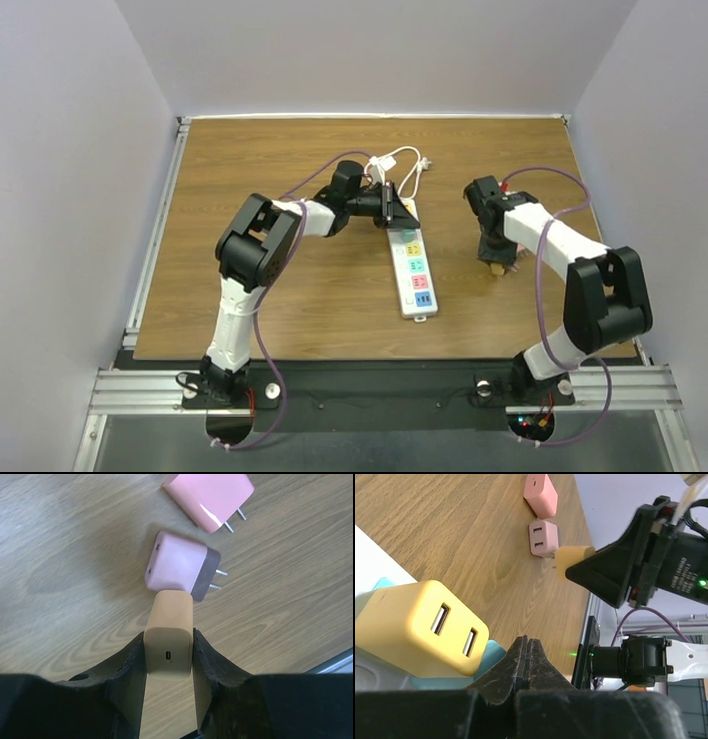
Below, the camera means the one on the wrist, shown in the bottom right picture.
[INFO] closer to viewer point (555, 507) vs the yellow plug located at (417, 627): The yellow plug located at (417, 627).
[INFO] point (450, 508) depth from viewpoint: 209 mm.
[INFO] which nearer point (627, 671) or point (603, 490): Point (627, 671).
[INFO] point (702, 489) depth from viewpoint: 198 mm.
